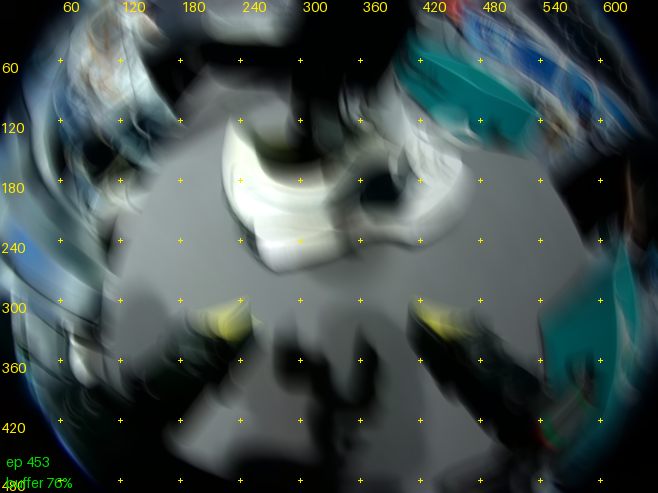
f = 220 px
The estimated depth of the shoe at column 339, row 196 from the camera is 179 millimeters.
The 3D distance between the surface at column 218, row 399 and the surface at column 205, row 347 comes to 163 millimeters.
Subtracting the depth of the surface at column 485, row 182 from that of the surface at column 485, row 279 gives -90 millimeters.
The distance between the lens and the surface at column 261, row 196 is 166 millimeters.
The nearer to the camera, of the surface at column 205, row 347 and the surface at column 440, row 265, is the surface at column 205, row 347.
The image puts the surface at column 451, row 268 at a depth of 228 millimeters.
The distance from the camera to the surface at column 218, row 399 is 145 millimeters.
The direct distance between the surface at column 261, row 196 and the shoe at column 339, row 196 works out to 64 millimeters.
